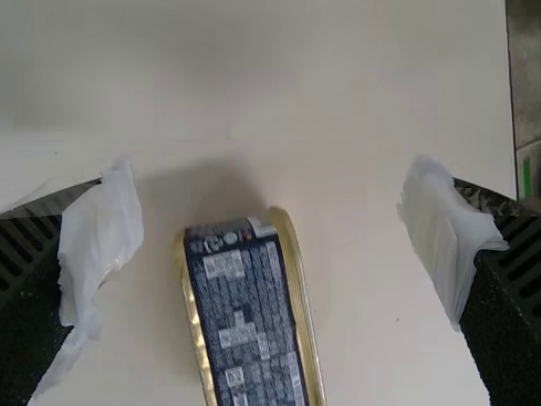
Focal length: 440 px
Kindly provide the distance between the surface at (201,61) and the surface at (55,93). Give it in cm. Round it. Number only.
7
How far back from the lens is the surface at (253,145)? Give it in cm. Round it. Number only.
23
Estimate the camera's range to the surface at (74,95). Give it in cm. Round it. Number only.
20
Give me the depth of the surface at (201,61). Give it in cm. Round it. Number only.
21
